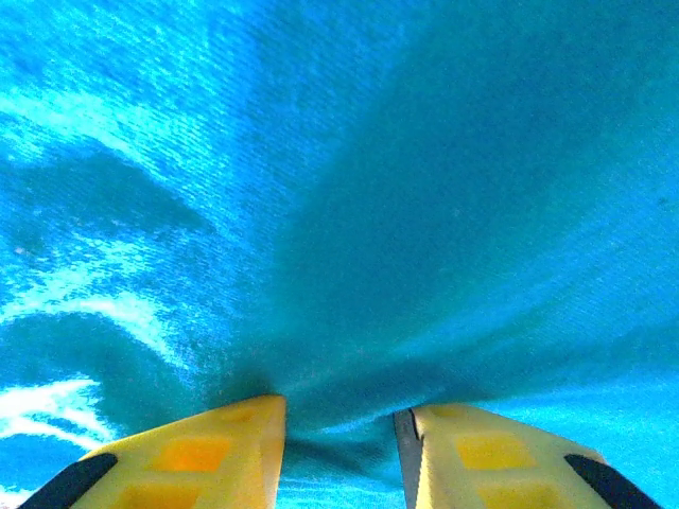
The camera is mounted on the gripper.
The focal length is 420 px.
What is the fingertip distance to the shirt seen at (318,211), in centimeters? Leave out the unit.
5.5
